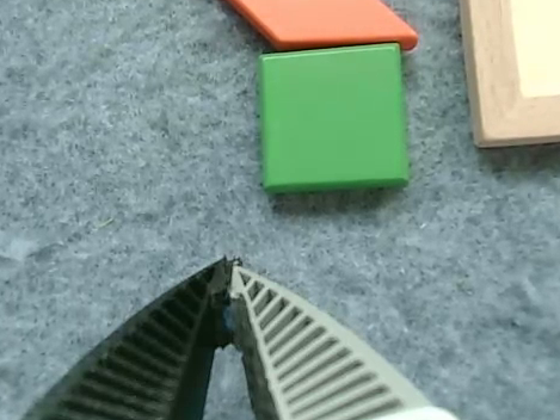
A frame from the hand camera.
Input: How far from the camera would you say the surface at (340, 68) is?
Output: 0.131 m.
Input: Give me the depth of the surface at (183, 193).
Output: 0.143 m.
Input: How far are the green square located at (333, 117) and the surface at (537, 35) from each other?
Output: 0.052 m.
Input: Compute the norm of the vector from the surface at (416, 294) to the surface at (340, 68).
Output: 0.058 m.
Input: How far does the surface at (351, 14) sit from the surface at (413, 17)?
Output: 0.018 m.
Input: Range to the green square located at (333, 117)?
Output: 0.130 m.
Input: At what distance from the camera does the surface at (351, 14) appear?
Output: 0.133 m.
